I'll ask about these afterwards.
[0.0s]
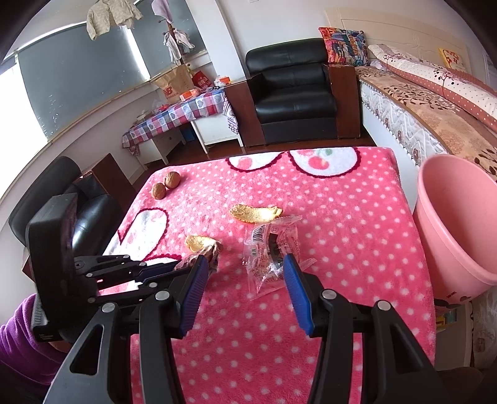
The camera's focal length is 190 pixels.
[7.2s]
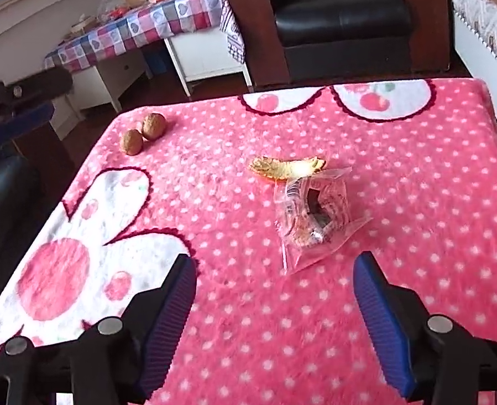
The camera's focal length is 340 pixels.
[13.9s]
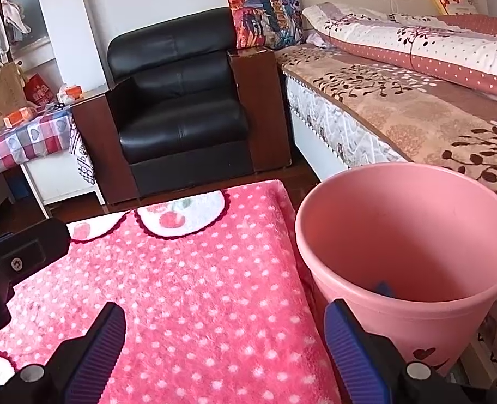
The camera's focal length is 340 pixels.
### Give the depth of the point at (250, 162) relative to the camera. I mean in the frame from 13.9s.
Its depth is about 1493 mm.

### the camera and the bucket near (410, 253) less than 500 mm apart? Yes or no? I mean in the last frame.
yes

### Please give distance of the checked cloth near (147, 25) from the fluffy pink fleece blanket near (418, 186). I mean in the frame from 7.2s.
Roughly 1591 mm in a straight line.

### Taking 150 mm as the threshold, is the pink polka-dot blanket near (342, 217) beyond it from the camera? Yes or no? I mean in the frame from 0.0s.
yes

